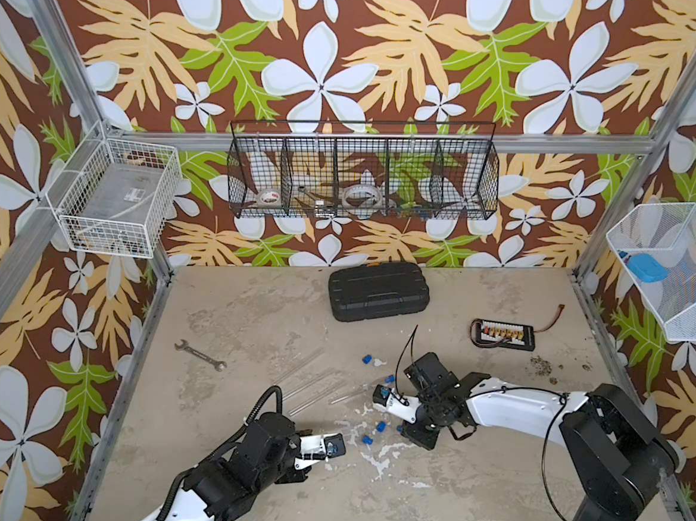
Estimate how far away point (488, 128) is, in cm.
92.2
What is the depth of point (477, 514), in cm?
83.1
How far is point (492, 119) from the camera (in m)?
0.93
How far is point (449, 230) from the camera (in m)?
1.17
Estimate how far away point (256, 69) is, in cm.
84.7
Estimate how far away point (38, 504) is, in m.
0.75
